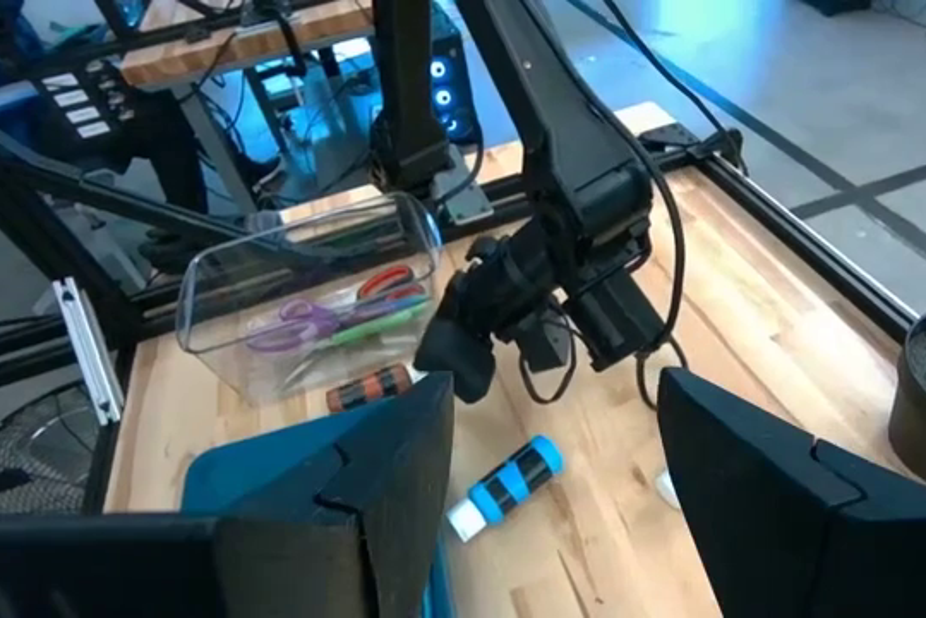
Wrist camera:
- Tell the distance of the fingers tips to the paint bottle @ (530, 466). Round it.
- roughly 35 centimeters
